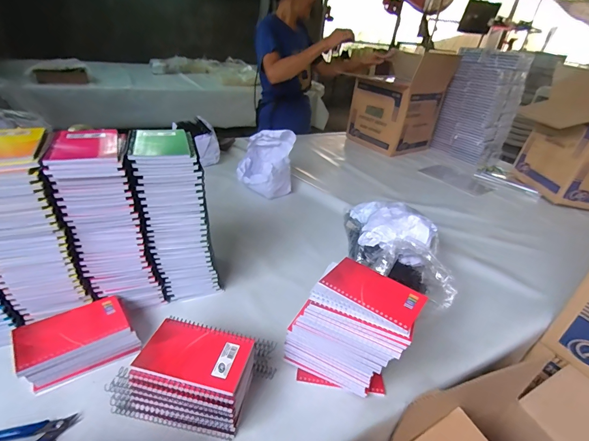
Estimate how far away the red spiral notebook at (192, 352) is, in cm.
41.9
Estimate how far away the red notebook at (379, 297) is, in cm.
45.2
